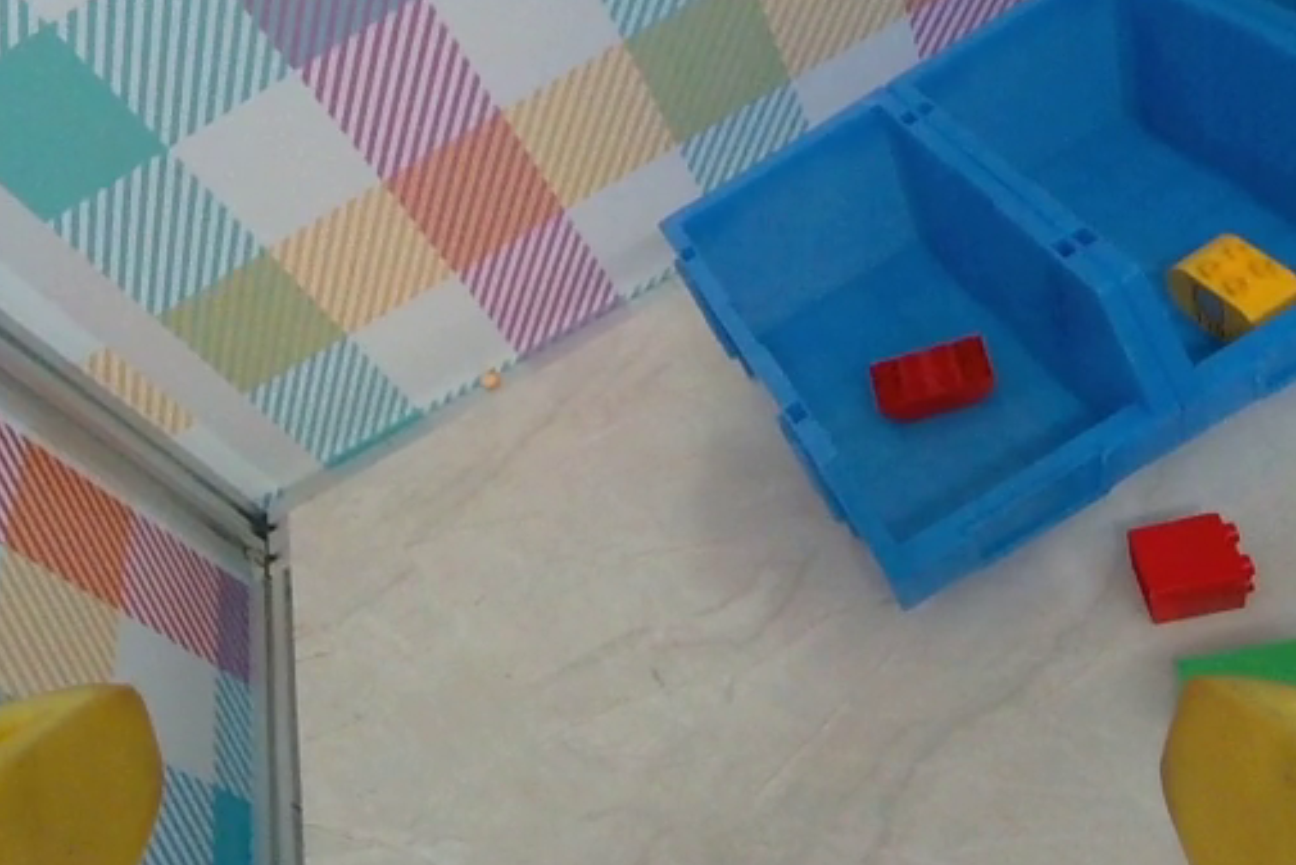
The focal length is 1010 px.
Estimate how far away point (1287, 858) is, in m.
0.08
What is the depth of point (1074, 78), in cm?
60.0
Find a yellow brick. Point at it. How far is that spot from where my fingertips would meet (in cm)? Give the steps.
Where the fingertips would meet: pixel (659, 736), depth ≈ 9.3 cm
Yellow brick: pixel (1225, 286), depth ≈ 48.8 cm
Ahead = object depth - fingertip depth = 48.8 - 9.3 = 39.5 cm
Right of the fingertips ≈ 28.0 cm
Down from the fingertips ≈ -6.9 cm
Distance = sqrt(ahead^2 + right^2 + down^2) = sqrt(39.5^2 + 28.0^2 + (-6.9)^2) = 48.9 cm
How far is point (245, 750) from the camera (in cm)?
65.9
